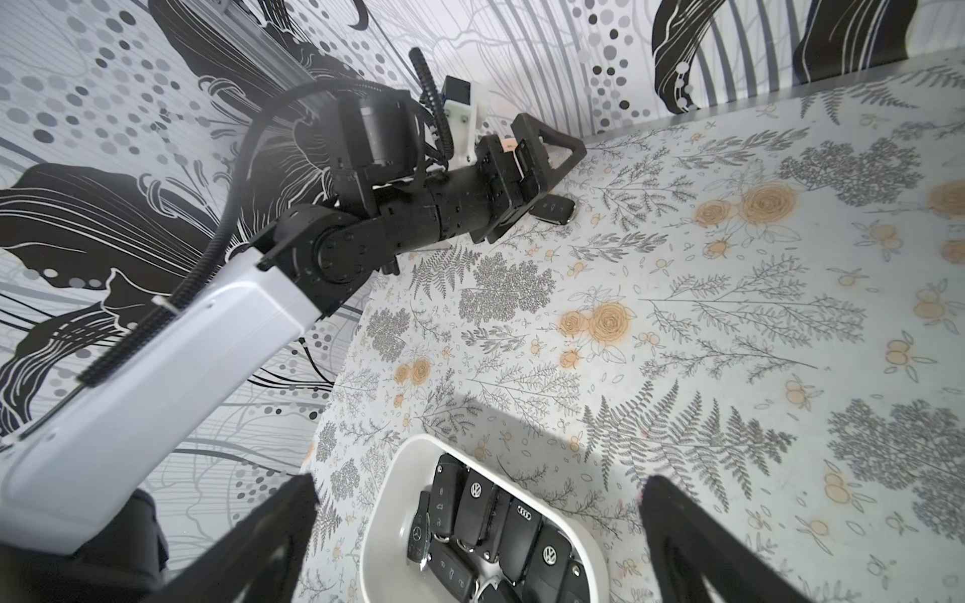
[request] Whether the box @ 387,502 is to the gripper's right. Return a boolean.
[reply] False
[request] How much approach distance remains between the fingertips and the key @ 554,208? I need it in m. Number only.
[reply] 0.389
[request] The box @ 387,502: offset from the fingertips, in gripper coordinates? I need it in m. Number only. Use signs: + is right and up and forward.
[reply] -0.107, -0.282, 0.191
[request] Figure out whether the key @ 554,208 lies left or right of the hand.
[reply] right
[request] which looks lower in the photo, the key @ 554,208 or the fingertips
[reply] The fingertips
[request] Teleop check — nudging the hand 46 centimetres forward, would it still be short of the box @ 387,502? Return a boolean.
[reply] False
